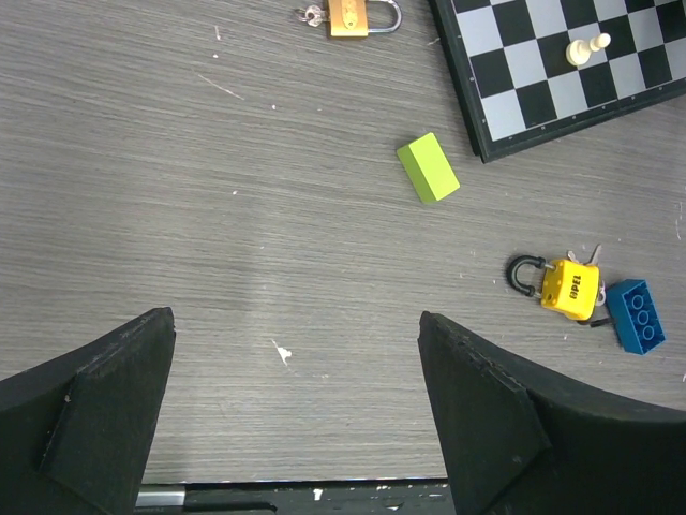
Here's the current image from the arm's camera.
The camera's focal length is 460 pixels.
- fingertip plane to the blue brick at column 629, row 300: 16.0 centimetres.
- the brass lock at column 345, row 27 L/R: Right.
- the blue brick at column 629, row 300 left/right of gripper: Right.
